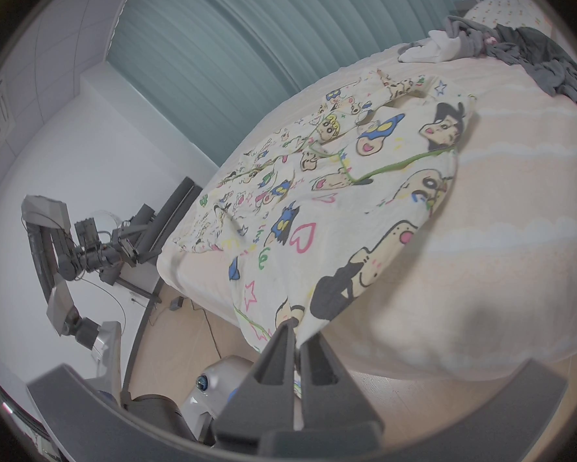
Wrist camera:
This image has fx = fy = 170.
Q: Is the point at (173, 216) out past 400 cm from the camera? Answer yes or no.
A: No.
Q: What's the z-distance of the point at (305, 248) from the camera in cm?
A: 11.0 cm.
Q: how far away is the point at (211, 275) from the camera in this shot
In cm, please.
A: 24.2 cm.
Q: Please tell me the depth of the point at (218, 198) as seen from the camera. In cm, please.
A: 45.1 cm.
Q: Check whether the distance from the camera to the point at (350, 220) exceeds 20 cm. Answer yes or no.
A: No.
